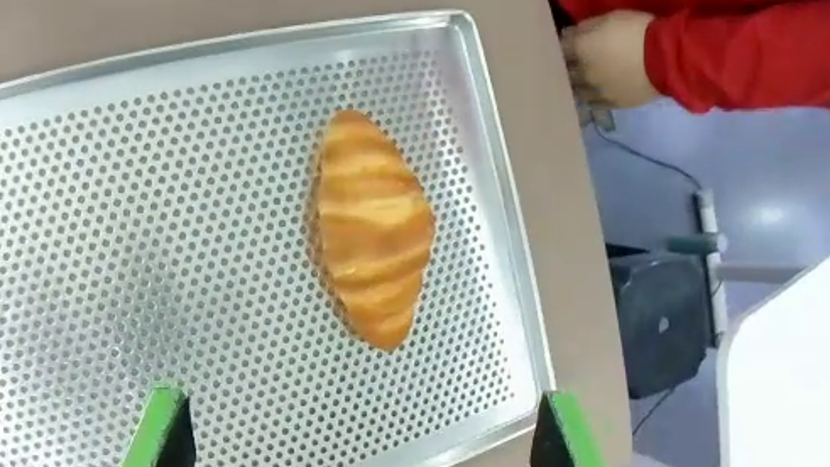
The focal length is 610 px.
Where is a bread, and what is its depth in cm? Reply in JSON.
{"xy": [374, 214], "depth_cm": 34.1}
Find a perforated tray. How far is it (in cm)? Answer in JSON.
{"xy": [93, 225], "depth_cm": 33.1}
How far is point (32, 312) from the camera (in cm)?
31.6
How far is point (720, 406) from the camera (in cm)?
54.3
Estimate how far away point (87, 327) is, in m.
0.327
